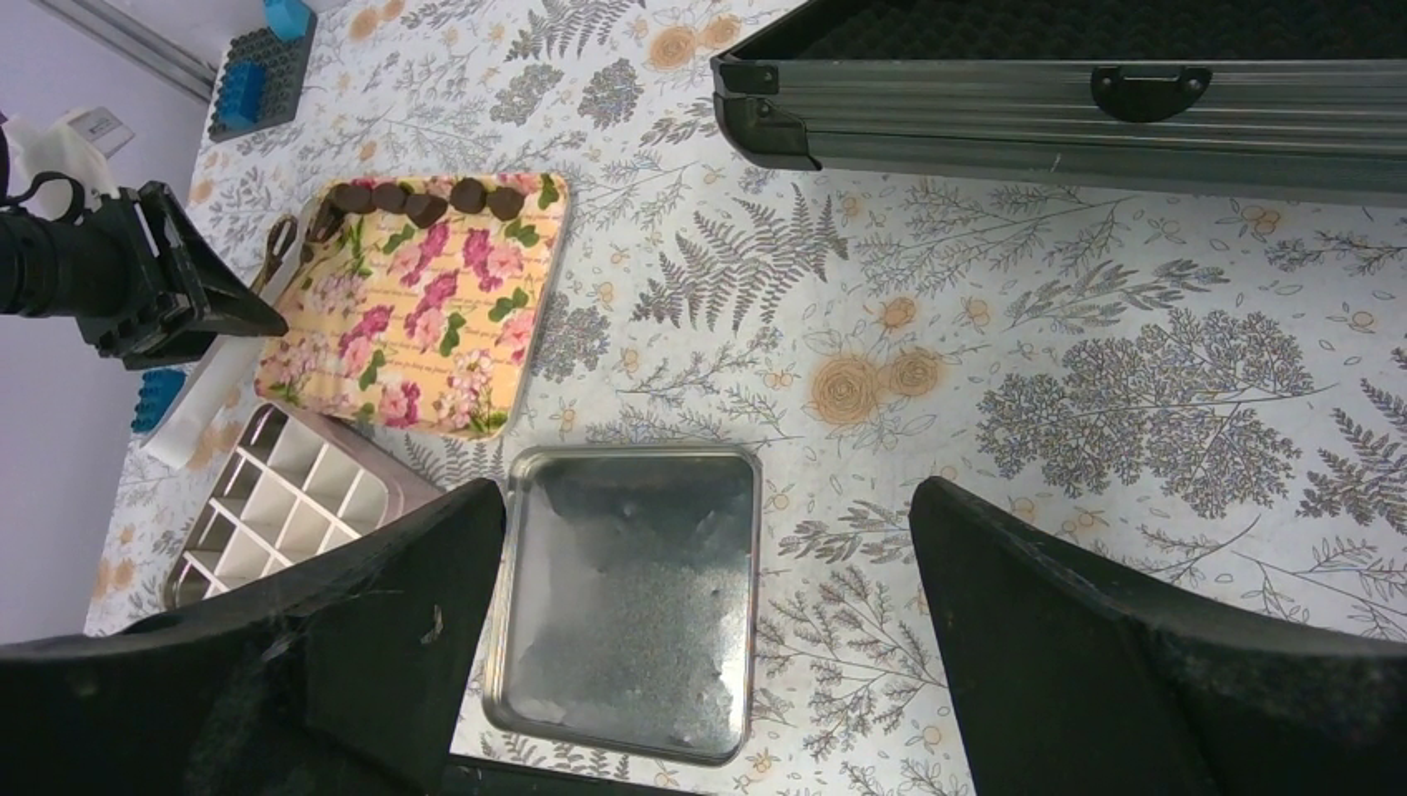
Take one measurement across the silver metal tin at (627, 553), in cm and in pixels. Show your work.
Physical size ≈ 18.9 cm
Endpoints: (613, 749), (636, 446)
Apparent size = √((636 - 613)² + (749 - 446)²) = 304 px
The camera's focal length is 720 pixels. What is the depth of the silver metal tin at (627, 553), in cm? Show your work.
Depth = focal length · physical size / apparent size = 720 · 18.9 / 304 = 44.8 cm
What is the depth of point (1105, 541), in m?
0.362
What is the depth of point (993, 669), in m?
0.107
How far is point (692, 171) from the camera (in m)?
0.520
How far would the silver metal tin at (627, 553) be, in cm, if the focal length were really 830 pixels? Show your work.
Depth = focal length · physical size / apparent size = 830 · 18.9 / 304 = 51.6 cm
